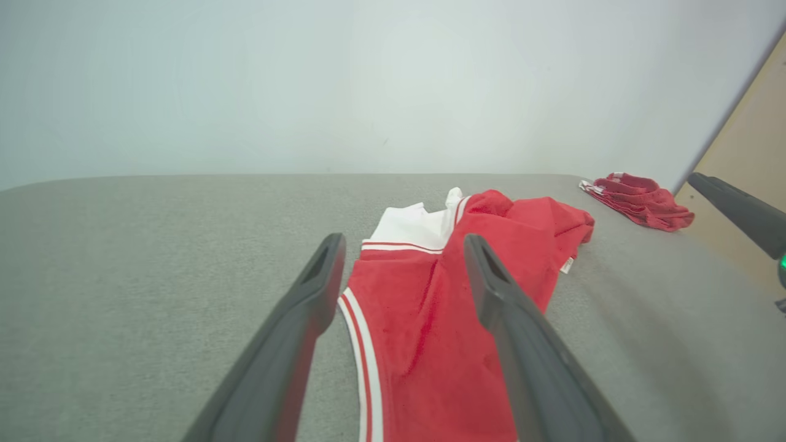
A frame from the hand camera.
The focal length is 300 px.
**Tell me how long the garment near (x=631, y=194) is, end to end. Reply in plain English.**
The maximum extent of the garment near (x=631, y=194) is roughly 16.6 centimetres.

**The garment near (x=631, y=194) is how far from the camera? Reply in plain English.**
From the viewpoint of this photo, the garment near (x=631, y=194) is 52.1 centimetres away.

